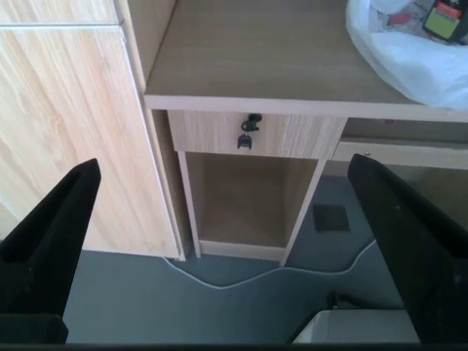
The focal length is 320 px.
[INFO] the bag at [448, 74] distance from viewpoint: 0.448 m
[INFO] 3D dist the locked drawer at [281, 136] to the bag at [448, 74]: 0.246 m
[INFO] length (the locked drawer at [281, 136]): 0.296 m
